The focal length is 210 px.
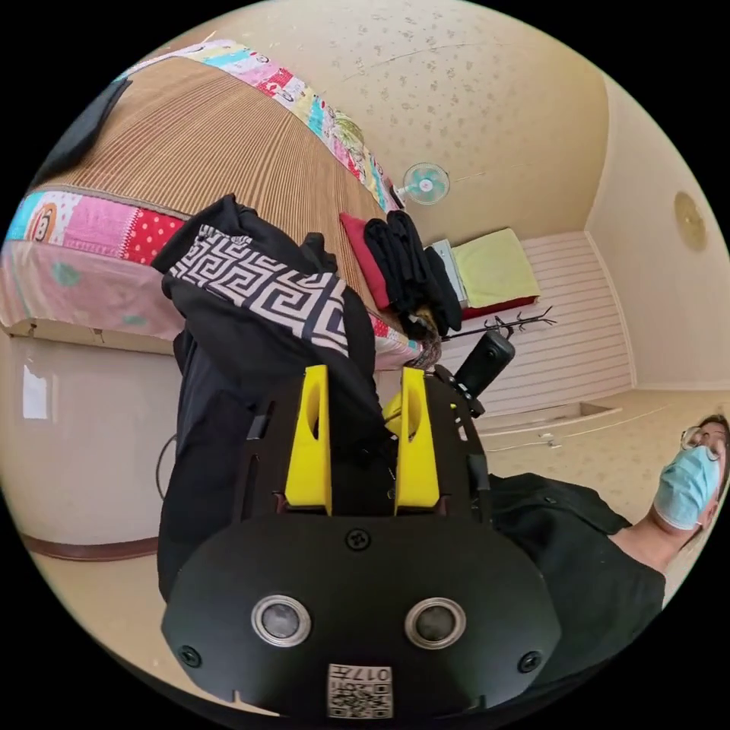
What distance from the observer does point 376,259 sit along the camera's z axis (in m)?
0.764

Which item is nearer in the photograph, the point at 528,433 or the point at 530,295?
the point at 528,433

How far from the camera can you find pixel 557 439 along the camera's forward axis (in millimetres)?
1212

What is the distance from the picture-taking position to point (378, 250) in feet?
2.464

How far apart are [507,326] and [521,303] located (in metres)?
0.384

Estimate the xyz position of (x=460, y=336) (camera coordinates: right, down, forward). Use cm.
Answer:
(128.0, -49.7, 281.9)

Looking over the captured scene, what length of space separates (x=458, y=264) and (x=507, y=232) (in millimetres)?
882

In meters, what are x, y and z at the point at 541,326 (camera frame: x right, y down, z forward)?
(2.326, -0.614, 2.315)

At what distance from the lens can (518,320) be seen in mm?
2366

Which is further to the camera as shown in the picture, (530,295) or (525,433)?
(530,295)

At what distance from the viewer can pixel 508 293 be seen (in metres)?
2.303

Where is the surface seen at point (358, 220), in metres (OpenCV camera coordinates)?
(-0.041, -0.618, 0.755)

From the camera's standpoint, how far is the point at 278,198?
17.38 inches

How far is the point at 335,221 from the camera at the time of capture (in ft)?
2.261

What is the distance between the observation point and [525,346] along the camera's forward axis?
243.0 cm

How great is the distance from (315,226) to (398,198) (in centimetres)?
166.6

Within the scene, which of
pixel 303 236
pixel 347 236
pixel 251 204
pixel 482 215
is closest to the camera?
pixel 251 204

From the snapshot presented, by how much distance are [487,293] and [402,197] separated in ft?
5.197

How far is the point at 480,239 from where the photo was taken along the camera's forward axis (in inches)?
95.40

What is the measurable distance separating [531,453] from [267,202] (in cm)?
182.8

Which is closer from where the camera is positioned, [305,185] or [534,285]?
[305,185]

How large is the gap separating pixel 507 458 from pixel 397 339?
1094 millimetres

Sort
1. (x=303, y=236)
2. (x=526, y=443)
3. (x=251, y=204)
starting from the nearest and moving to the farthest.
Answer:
1. (x=251, y=204)
2. (x=303, y=236)
3. (x=526, y=443)
